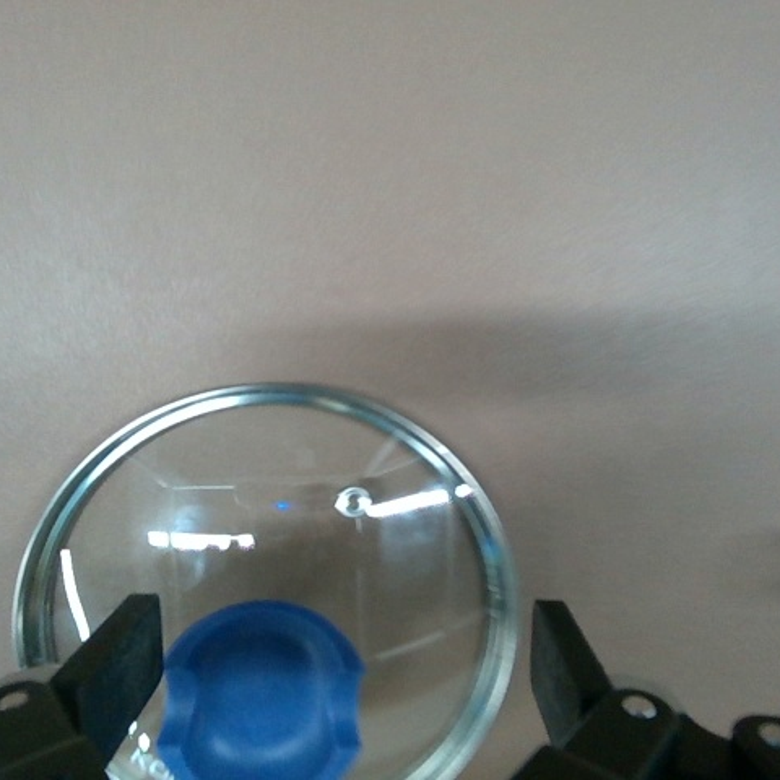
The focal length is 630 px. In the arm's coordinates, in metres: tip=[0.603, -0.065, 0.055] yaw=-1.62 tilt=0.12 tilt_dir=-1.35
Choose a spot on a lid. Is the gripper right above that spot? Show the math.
Lid: pixel (270, 551)
Spot straight below the gripper: (339, 562)
Gap right in the picture ≈ -0.024 m
Gap up in the picture ≈ 0.005 m
Picture right, in the arm's axes = (cos(yaw), sin(yaw)) = (cos(-1.62), sin(-1.62)) = (-0.049, -0.999)
Picture up, in the arm's axes = (-sin(yaw), cos(yaw)) = (0.999, -0.049)
Move = gap right × picture right + gap up × picture up = -0.024 × (-0.049, -0.999) + 0.005 × (0.999, -0.049) = (0.006, 0.024) m
New position = tip + move = (0.603, -0.065) + (0.006, 0.024) = (0.609, -0.041) m
Length of the move = √(0.006² + 0.024²) = 0.025 m
Lined up (within 0.02 m)? 0.025 ≥ 0.02, so no
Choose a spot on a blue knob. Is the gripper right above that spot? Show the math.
Blue knob: pixel (260, 691)
Spot straight below the gripper: (339, 562)
Gap right in the picture ≈ -0.024 m
Gap up in the picture ≈ -0.019 m
Picture right, in the arm's axes = (cos(yaw), sin(yaw)) = (cos(-1.62), sin(-1.62)) = (-0.049, -0.999)
Picture up, in the arm's axes = (-sin(yaw), cos(yaw)) = (0.999, -0.049)
Move = gap right × picture right + gap up × picture up = -0.024 × (-0.049, -0.999) + (-0.019) × (0.999, -0.049) = (-0.018, 0.025) m
New position = tip + move = (0.603, -0.065) + (-0.018, 0.025) = (0.585, -0.040) m
Length of the move = √((-0.018)² + 0.025²) = 0.031 m
Lined up (within 0.02 m)? 0.031 ≥ 0.02, so no
